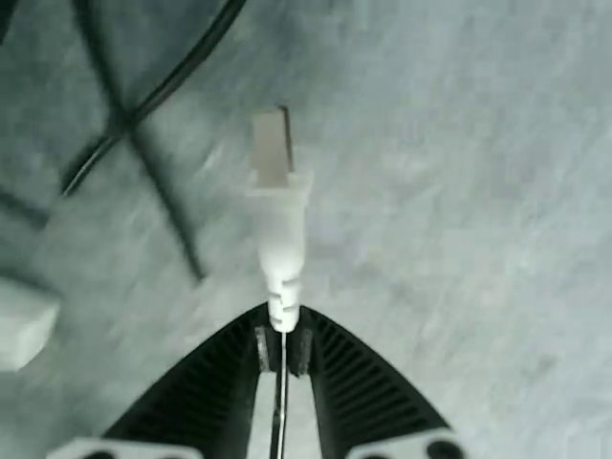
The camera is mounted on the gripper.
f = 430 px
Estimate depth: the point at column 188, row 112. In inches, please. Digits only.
6.1

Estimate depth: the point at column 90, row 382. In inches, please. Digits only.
8.6

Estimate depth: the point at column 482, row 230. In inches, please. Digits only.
6.9

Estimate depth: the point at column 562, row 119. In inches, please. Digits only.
6.1

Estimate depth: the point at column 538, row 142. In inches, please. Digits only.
6.2

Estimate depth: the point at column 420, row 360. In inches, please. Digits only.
8.1

